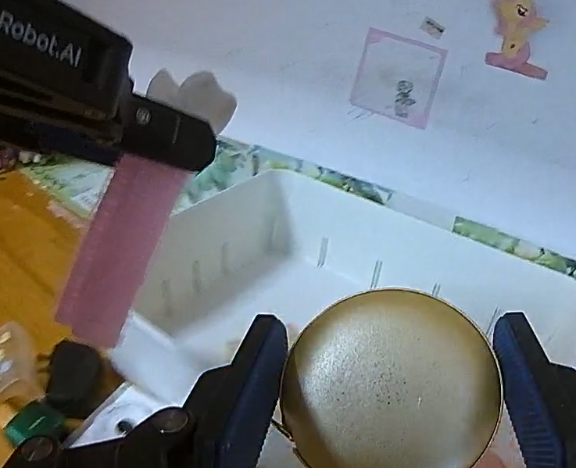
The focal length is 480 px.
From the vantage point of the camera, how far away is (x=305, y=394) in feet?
0.35

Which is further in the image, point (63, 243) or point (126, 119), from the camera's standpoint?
point (63, 243)

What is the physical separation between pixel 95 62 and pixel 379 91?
0.33 metres

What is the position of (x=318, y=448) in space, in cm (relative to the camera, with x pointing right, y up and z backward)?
(0.5, -4.9, -10.2)

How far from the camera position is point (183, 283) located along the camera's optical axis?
410 mm

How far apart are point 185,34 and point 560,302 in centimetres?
45.8

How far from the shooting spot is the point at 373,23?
14.71 inches

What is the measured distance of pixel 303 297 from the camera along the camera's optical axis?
0.45 m

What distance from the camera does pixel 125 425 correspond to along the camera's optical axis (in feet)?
0.91

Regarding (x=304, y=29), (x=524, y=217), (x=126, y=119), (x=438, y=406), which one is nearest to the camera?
(x=438, y=406)

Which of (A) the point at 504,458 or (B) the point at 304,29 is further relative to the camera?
(B) the point at 304,29

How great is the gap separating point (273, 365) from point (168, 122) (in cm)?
8.6

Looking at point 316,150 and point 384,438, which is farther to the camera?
point 316,150

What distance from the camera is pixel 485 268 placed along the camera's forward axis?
38.4cm

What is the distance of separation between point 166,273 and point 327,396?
0.986 feet

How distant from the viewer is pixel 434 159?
1.272ft

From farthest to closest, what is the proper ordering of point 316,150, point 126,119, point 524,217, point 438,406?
1. point 316,150
2. point 524,217
3. point 126,119
4. point 438,406

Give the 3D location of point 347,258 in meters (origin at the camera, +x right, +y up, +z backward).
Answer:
(0.057, -0.023, -0.464)

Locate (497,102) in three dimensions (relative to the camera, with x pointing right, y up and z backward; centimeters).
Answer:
(16.1, 10.2, -34.1)

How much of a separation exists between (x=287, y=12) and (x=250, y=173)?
0.17 meters

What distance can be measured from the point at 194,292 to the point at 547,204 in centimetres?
30.8

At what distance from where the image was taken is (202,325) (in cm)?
39.9

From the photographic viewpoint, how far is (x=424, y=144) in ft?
1.27
